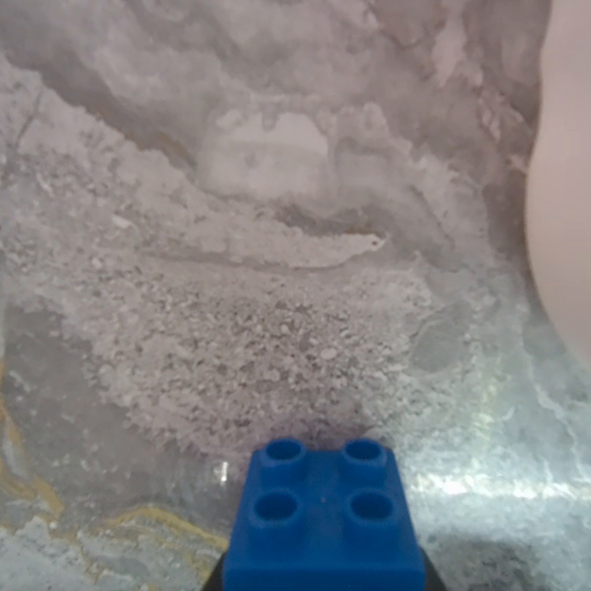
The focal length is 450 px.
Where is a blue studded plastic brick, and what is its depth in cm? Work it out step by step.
Position in the image: (324, 561)
Opposite edges: (223, 580), (424, 580)
Apparent span = 424 - 223 = 201 px
Actual span ~ 3.1 cm
Depth = focal length * actual span / apparent span = 450 * 3.1 / 201 = 6.9 cm
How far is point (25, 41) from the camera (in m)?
0.079
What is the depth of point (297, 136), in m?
0.083
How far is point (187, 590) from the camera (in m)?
0.110
